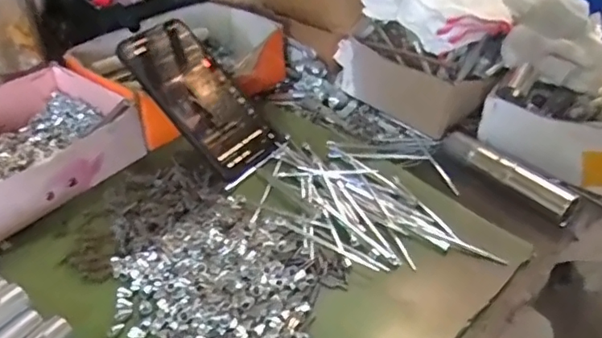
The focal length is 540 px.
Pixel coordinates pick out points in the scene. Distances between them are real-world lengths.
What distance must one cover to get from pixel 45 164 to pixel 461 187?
34.9 centimetres

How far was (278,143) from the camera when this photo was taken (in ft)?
1.66

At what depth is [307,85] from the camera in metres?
0.59

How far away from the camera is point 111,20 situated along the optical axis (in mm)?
678

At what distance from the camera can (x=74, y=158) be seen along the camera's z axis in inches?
17.39

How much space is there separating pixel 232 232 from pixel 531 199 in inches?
9.72

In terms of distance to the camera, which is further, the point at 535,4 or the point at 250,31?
the point at 250,31

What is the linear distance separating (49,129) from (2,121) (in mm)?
44

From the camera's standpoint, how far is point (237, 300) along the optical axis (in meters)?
0.37

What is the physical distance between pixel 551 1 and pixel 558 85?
0.08 meters

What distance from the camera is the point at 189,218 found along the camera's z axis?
0.43 m

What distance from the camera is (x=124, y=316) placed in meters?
0.37

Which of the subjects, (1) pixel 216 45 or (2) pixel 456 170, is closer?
(2) pixel 456 170

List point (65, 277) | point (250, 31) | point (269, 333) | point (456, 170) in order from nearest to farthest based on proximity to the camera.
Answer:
point (269, 333) → point (65, 277) → point (456, 170) → point (250, 31)

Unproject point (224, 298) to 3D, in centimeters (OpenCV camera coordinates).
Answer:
(-5.3, 8.9, 37.1)

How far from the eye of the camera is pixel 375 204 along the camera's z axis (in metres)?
0.44

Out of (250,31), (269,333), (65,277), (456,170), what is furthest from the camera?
(250,31)

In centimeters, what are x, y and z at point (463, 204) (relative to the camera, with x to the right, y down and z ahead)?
(13.9, 3.1, 46.2)

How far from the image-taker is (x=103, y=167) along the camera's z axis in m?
0.47

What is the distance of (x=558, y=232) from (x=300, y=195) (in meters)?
0.21

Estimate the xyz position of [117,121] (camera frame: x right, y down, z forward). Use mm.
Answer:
(-156, -40, 458)

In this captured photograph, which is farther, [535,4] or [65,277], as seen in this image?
[535,4]

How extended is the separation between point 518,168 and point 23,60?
491 millimetres
